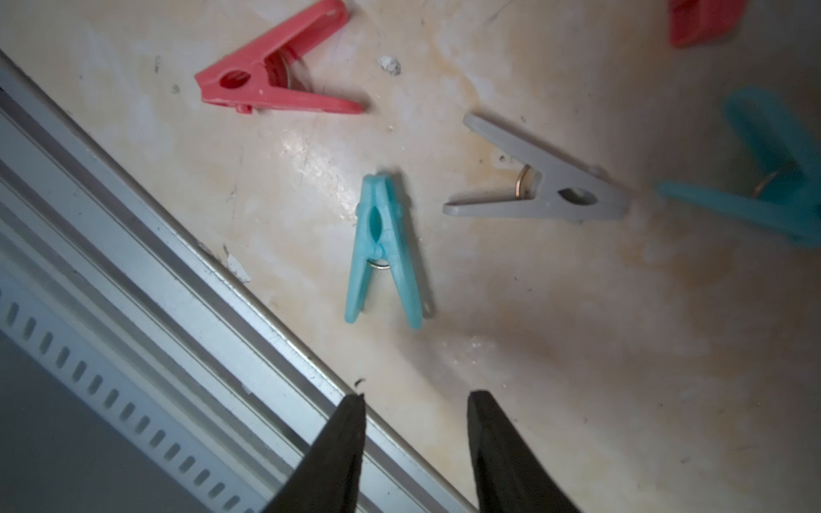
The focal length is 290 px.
1. To wedge a folded napkin into the gap between the red clothespin at pixel (702,20) and the teal clothespin at pixel (380,243), which side of the teal clothespin at pixel (380,243) should it go against, from the camera's view: left or right?
Right
2. A hand sweeping in sideways from the left side of the frame would come level with which one first, the red clothespin at pixel (702,20) or the teal clothespin at pixel (380,243)?
The teal clothespin
3. A scan reads the image's pixels row by row starting from the bottom. Which does it reach first, the red clothespin at pixel (702,20) or the teal clothespin at pixel (380,243)?
The teal clothespin
4. Gust hitting the grey clothespin at pixel (574,196) on its outward-facing side: would it move right or left in the photo?
Left
5. Which way should the grey clothespin at pixel (574,196) slide to reach the farther side edge of the photo, left or right?
Left
